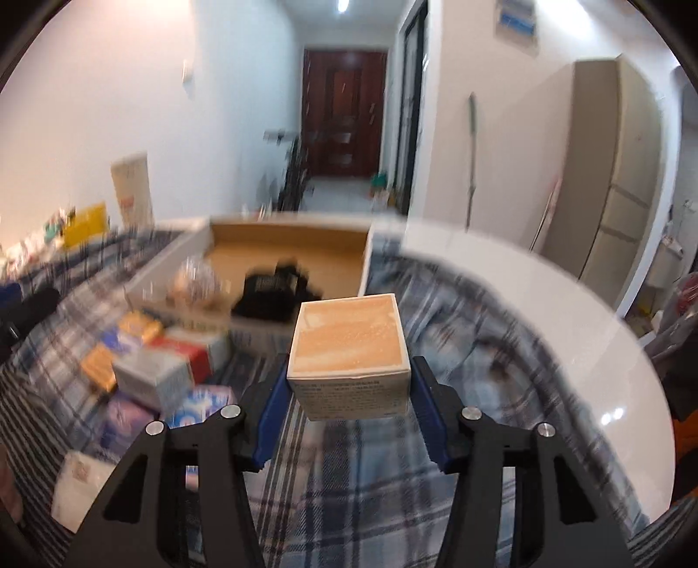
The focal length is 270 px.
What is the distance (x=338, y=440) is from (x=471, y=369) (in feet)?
0.402

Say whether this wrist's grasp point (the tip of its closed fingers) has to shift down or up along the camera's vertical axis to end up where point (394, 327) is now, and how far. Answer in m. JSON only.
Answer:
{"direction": "up", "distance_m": 0.021}

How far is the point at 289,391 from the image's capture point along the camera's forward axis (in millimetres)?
102

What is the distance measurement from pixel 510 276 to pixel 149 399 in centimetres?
44.9

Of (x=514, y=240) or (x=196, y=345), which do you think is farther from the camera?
(x=514, y=240)

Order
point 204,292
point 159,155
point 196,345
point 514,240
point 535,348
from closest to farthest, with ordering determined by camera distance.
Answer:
point 196,345, point 535,348, point 204,292, point 159,155, point 514,240

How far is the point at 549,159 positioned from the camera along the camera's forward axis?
117.7cm

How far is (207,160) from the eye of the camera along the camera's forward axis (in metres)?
1.266

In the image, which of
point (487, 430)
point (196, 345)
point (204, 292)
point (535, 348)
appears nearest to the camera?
point (487, 430)

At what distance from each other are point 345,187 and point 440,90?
260.3 cm

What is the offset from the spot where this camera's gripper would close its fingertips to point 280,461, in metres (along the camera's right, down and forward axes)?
(-0.044, 0.070, 0.012)

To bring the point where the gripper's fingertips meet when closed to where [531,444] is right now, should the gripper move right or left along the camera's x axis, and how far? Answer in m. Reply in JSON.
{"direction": "right", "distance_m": 0.054}

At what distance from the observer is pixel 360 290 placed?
0.741ft

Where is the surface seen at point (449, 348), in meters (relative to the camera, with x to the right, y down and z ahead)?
(0.085, 0.047, 0.210)

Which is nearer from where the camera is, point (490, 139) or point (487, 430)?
point (487, 430)

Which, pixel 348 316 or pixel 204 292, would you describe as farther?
pixel 204 292

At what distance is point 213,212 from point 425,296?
5.182 feet

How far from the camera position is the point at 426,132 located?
1.321 metres

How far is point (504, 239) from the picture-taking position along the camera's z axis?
150.2 cm

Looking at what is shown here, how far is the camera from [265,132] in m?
2.113

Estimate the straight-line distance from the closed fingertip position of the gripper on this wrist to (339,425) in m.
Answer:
0.054

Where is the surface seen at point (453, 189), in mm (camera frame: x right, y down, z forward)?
(597, -576, 1358)

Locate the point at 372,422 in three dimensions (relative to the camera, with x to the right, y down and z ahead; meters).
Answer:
(0.016, 0.085, 0.160)

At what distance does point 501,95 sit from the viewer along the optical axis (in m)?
1.012

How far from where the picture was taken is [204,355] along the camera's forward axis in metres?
0.169

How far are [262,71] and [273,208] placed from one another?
133.0 centimetres

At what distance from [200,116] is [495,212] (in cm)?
180.0
